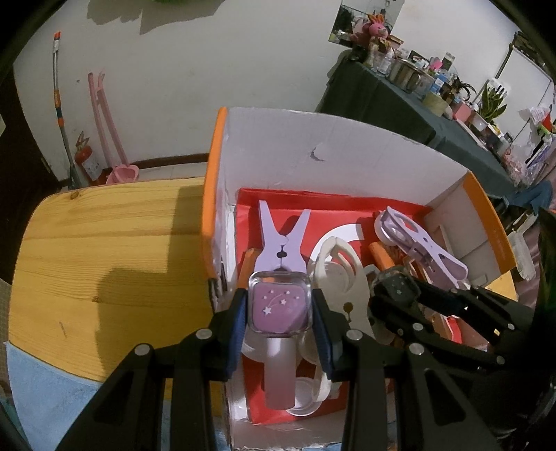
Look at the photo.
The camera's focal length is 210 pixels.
> Would you say the surface at (x=180, y=242) or the surface at (x=251, y=298) is farther from the camera?
Farther: the surface at (x=180, y=242)
> I want to know how far the surface at (x=155, y=203) is from the surface at (x=180, y=242). (Unit: inches)
I'd say 2.4in.
> Between the surface at (x=325, y=153) and the surface at (x=155, y=203), which is nearer the lens?
The surface at (x=325, y=153) is closer to the camera.
> Which has the lower depth value, the surface at (x=336, y=74) or the surface at (x=165, y=142)?
The surface at (x=336, y=74) is closer.
> Is distance camera to the surface at (x=139, y=160) smaller than 30in? (yes/no)
no
> In the actual world, the surface at (x=325, y=153) is how far from the surface at (x=336, y=74) in inches?
Straight line: 38.9in.
